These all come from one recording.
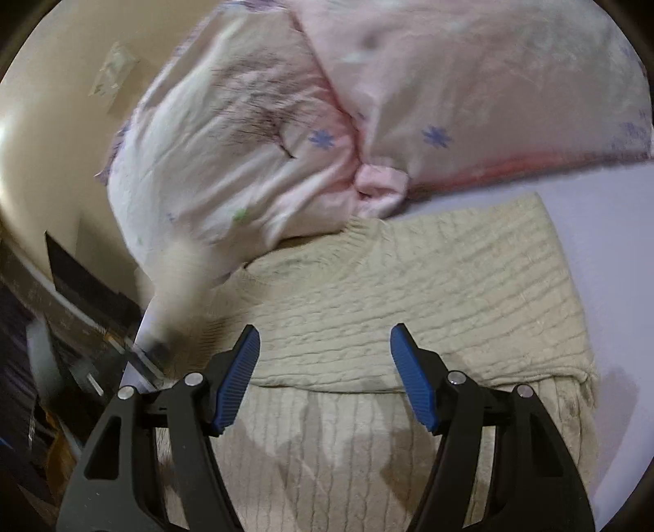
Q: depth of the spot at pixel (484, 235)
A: around 181 millimetres
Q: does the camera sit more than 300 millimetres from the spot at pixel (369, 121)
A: no
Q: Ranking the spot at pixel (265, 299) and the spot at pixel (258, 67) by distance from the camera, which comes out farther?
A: the spot at pixel (265, 299)
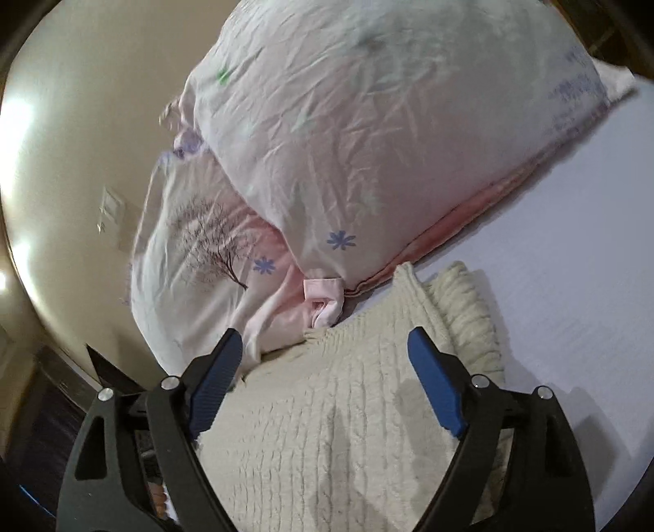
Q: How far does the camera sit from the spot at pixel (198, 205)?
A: around 297 millimetres
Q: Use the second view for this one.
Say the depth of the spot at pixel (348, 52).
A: around 125 millimetres
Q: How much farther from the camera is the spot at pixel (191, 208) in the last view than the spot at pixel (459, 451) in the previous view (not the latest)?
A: 252 millimetres
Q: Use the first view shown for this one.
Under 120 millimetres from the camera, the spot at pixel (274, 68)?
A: no
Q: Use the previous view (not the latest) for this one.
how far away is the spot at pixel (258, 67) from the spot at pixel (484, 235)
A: around 265 millimetres
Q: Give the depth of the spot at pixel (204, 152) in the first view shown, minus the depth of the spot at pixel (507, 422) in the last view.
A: 168 millimetres
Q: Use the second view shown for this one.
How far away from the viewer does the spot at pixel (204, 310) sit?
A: around 319 millimetres
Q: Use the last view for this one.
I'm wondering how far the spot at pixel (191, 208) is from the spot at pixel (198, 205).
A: around 14 millimetres
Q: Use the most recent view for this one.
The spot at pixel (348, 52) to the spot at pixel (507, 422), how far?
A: around 218 millimetres
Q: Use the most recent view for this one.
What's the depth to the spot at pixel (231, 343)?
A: around 101 millimetres
